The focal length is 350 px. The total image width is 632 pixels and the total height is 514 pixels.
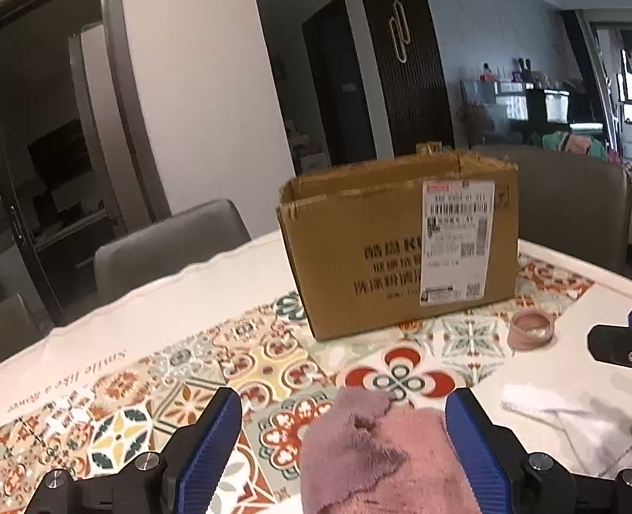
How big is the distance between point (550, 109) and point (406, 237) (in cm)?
403.7

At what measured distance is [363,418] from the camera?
197 millimetres

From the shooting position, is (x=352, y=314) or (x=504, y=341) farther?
(x=352, y=314)

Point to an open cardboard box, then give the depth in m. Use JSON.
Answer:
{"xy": [397, 240], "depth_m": 0.316}

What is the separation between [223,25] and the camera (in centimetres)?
126.6

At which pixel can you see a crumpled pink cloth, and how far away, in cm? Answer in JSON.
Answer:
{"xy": [392, 479], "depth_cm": 16.7}

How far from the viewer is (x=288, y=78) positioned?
3832mm

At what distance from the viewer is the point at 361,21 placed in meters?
2.328

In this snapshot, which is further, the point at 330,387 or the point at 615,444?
the point at 330,387

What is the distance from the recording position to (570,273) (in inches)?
14.41

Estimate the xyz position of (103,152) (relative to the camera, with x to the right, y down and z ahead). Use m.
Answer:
(-1.038, -0.539, 1.418)

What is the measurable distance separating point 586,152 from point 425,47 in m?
1.979

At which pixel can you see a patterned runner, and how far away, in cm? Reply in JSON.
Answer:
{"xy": [121, 426], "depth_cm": 29.9}

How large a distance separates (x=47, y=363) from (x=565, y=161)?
38.40 inches

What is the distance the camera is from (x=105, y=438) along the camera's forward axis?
0.284m

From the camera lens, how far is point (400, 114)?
8.446ft

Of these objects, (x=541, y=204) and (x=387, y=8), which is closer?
(x=541, y=204)

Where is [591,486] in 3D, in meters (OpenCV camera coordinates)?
(0.067, 0.054, 0.050)

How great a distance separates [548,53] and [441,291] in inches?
181.41

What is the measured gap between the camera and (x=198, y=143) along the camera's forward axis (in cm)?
139.1
